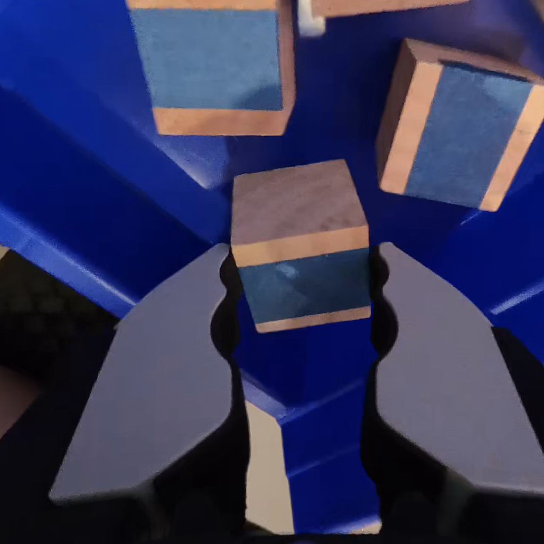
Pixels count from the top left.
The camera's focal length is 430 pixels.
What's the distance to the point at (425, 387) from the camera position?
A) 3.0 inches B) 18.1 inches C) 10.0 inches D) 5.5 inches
A)
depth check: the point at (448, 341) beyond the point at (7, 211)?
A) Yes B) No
B)
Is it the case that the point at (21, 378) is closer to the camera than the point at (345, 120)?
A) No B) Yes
A)
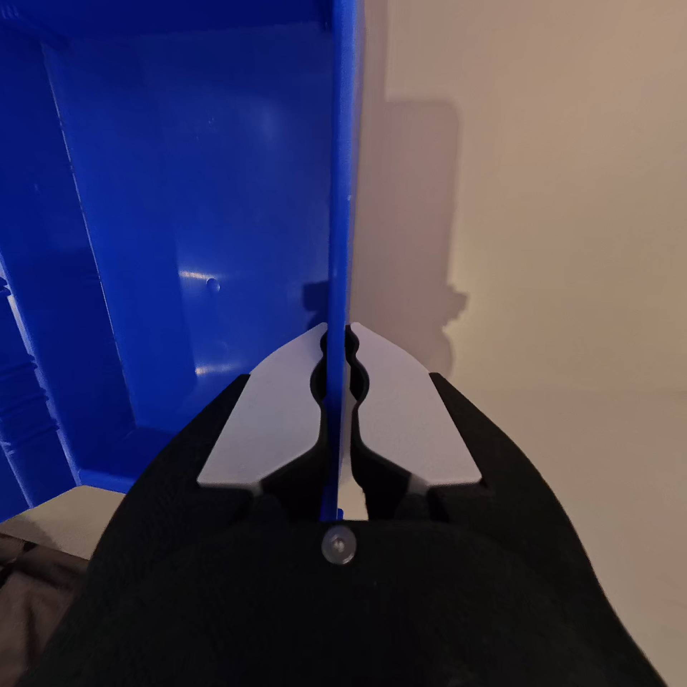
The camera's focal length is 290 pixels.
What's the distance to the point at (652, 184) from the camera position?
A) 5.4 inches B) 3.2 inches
A)
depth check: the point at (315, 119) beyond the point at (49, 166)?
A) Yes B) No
B)
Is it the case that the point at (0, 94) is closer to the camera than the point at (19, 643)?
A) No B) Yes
B)
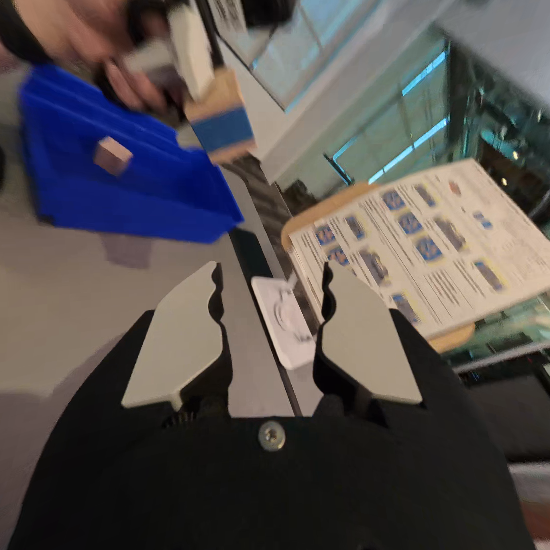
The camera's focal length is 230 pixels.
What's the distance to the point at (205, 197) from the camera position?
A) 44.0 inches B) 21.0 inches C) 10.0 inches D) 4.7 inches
B)
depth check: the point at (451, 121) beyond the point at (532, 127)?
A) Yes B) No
A)
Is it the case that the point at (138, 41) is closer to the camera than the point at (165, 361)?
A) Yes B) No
B)
